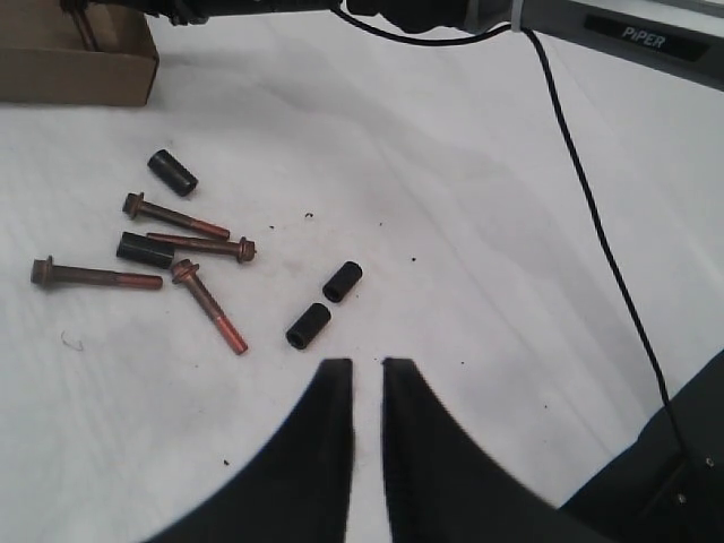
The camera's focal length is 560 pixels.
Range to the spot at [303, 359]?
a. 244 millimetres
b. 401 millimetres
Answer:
b
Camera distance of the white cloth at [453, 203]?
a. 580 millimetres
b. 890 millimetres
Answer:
a
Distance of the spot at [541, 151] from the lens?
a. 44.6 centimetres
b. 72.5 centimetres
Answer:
b
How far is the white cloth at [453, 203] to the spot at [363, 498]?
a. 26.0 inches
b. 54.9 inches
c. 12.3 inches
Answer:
c
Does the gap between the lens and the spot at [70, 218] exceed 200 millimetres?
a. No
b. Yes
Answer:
b
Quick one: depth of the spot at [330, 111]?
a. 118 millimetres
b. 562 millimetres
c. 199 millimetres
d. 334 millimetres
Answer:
b
